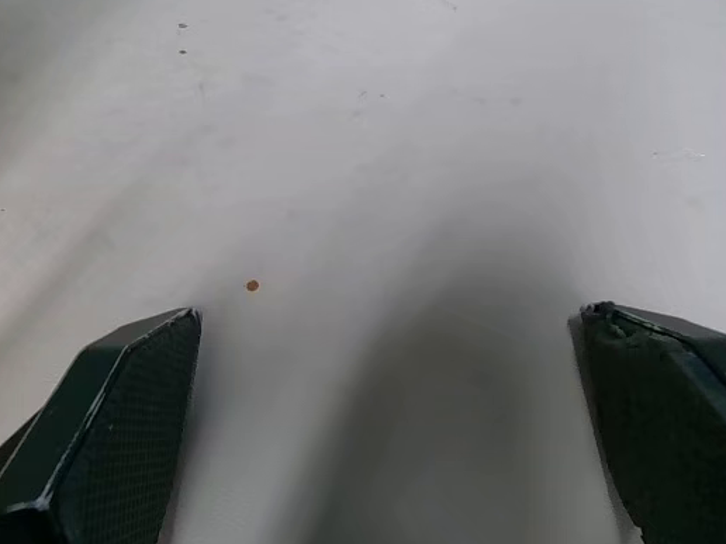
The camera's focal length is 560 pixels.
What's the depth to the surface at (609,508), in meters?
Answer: 0.09 metres
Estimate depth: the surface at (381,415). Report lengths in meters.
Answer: 0.10 metres
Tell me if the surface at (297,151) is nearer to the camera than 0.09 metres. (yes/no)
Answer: no
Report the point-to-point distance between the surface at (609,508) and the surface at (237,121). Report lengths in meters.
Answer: 0.11 metres
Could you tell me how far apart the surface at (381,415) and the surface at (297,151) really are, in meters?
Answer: 0.07 metres
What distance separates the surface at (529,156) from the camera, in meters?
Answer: 0.13 metres
